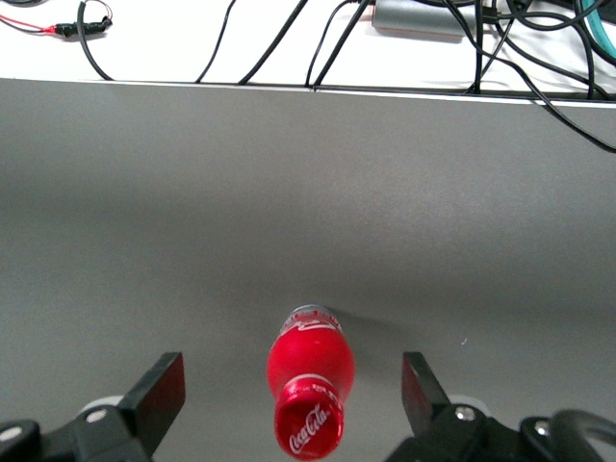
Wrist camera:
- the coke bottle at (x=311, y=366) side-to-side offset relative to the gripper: Right by 0.9 cm.
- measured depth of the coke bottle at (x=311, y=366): 18.8 cm.
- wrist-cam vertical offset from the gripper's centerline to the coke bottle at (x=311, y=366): Down by 1.9 cm.
